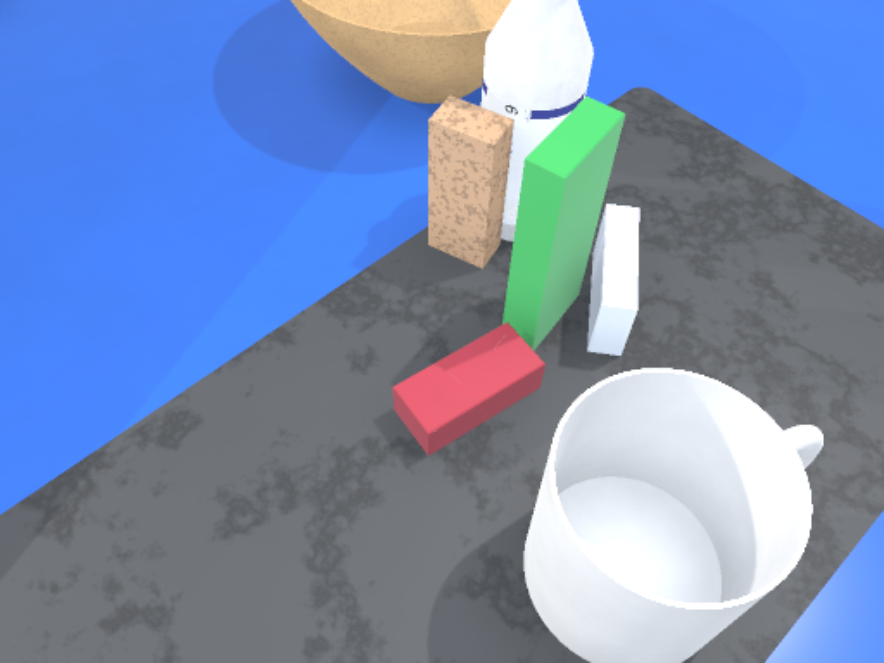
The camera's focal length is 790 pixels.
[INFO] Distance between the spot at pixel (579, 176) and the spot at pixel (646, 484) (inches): 6
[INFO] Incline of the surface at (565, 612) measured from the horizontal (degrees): 90
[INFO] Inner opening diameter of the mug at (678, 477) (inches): 4
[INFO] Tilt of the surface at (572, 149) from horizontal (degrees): 0
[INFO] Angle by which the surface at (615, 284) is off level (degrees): 0
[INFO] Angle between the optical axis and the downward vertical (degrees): 35
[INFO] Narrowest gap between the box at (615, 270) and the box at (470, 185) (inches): 2
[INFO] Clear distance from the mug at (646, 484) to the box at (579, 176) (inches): 3
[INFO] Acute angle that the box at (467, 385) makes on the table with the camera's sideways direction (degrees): 35
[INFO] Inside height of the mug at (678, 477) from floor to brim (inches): 4
